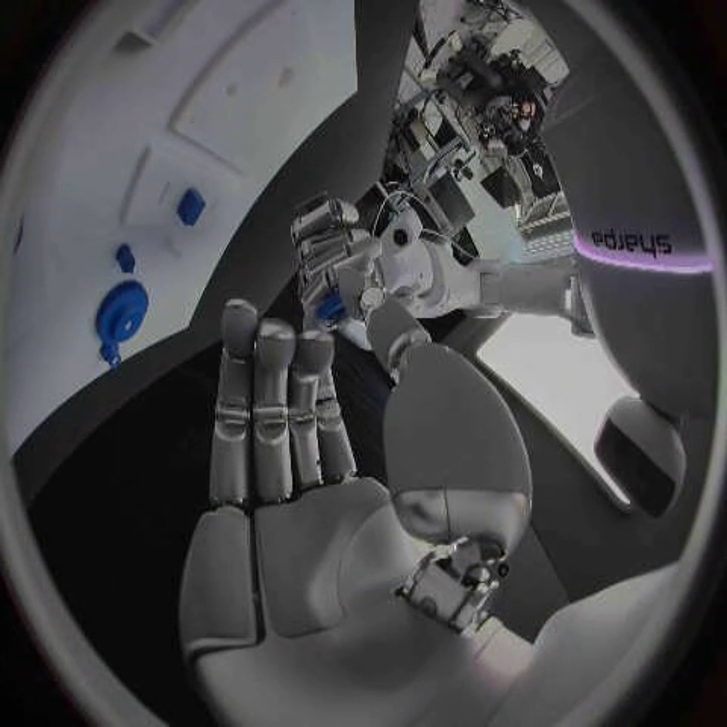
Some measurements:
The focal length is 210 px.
[INFO] nearer to lens (the point at x=303, y=191 / the point at x=209, y=338): point at x=303, y=191
[INFO] nearer to lens (the point at x=255, y=165 / the point at x=188, y=215): point at x=188, y=215
[INFO] nearer to lens (the point at x=273, y=153 / the point at x=315, y=185): point at x=273, y=153
[INFO] depth to the point at x=259, y=229 (centimetres): 28.0
[INFO] direct distance the point at x=303, y=191–the point at x=259, y=229 (centimetres): 9.2
